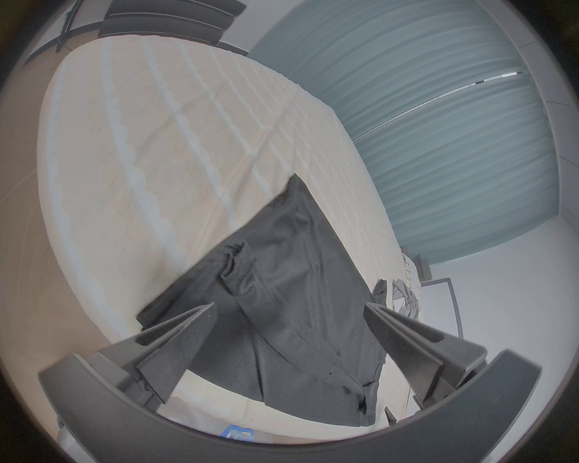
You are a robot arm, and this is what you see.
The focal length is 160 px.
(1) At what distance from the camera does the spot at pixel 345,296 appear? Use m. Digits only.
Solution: 0.278
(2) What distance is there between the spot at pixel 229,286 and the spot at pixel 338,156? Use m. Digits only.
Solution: 0.607
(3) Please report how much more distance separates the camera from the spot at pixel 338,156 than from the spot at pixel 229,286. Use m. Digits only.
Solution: 0.432
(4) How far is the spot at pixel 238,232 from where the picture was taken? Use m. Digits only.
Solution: 0.165
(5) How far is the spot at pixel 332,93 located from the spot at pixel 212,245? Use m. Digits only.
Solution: 1.738
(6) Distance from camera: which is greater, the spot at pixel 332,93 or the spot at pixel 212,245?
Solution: spot at pixel 332,93
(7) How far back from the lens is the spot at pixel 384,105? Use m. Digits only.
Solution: 1.016
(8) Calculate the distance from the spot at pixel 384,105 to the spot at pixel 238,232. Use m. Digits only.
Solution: 1.673
